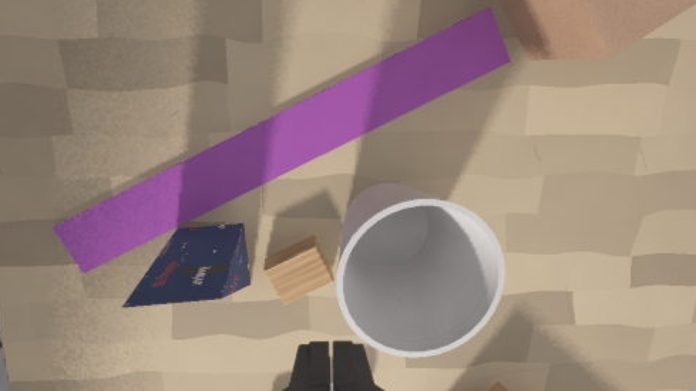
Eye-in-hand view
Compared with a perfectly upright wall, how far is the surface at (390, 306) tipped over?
8 degrees
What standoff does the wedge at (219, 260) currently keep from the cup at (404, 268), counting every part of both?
4.9 cm
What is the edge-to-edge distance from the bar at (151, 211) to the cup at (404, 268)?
3.1 cm
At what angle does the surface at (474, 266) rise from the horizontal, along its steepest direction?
82 degrees
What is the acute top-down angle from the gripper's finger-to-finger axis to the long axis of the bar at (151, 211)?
25 degrees
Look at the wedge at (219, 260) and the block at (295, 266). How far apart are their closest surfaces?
1.1 cm
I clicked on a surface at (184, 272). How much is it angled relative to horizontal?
90 degrees
